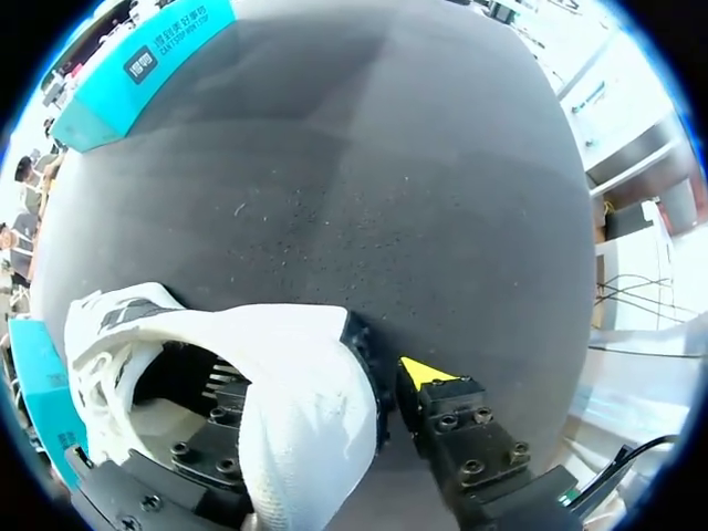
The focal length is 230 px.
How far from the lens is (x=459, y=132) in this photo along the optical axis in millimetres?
169

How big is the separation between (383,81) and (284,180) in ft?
0.489

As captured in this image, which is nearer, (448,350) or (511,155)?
(448,350)

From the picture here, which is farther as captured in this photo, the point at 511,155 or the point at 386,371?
the point at 511,155

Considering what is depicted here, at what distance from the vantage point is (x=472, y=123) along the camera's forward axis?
171 millimetres

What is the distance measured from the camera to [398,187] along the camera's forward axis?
16.0cm

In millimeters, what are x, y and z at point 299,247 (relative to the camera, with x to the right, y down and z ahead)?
(-36, -16, 154)

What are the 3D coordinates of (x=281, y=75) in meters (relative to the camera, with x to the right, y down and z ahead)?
(-0.077, -0.212, 0.179)

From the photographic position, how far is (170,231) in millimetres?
156

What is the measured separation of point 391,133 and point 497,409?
9.60 inches

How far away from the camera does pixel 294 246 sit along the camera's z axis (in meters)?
0.154

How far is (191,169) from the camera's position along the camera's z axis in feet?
0.536

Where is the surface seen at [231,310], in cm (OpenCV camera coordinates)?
(-8.5, 2.8, 14.8)

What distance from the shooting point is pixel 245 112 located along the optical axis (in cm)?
17.1

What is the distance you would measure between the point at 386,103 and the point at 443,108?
5.6 cm

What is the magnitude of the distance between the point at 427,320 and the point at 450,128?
0.166 meters

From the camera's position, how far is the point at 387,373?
144 mm

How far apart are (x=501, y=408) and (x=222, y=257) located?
0.251m

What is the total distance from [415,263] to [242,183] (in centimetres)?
14.4

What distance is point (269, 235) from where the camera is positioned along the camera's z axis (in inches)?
6.11
